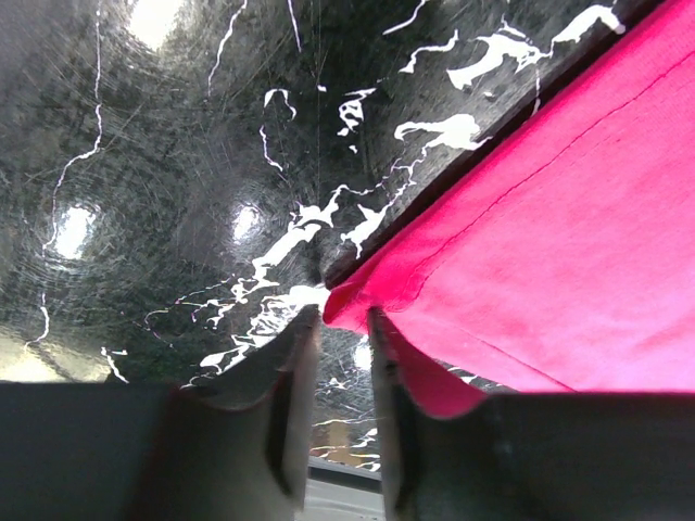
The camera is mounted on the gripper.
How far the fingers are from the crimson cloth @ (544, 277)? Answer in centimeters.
approximately 7.0 cm

